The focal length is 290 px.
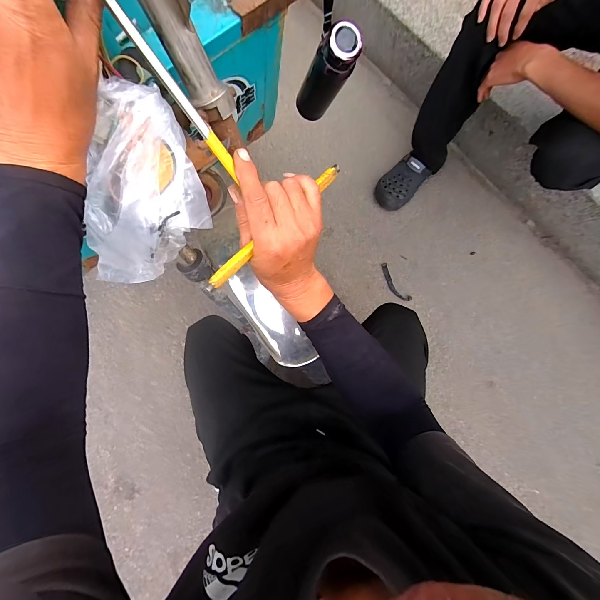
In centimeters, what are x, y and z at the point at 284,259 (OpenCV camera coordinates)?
(-1.5, -3.9, 27.8)

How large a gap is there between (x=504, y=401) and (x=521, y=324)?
0.25m

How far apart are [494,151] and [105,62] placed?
1062mm

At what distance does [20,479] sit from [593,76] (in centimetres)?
90.2

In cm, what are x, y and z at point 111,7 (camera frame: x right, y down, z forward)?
(-12.8, -19.8, 19.8)

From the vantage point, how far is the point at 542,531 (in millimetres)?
227

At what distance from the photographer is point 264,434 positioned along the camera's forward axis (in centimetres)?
59.8

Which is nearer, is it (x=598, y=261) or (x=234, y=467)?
(x=234, y=467)

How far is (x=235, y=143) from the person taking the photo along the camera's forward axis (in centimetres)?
38.3

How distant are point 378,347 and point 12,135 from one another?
0.39 meters

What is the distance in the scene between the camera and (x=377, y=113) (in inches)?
40.05

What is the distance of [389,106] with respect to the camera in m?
1.04

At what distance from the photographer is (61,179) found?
0.22m

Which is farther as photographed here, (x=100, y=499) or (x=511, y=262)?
(x=511, y=262)

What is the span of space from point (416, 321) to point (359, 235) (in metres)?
0.41

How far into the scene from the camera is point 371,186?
0.98 meters

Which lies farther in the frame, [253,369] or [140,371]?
[140,371]

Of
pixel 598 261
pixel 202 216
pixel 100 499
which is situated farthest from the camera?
pixel 598 261

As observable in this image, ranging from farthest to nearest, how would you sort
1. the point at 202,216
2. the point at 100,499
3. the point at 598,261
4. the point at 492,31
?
the point at 598,261 → the point at 100,499 → the point at 492,31 → the point at 202,216

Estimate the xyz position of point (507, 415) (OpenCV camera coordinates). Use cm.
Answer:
(62.6, 34.9, 87.8)

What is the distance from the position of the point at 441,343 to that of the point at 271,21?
34.90 inches

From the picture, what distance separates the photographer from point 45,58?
183 mm

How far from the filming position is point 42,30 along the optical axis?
17.4 centimetres
